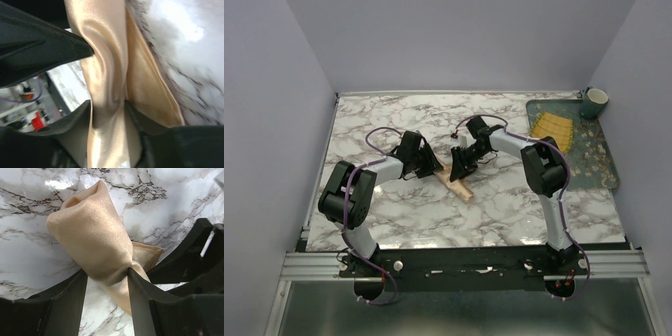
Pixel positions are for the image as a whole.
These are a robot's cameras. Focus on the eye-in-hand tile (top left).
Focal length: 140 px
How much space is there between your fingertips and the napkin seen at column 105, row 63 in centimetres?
5.3
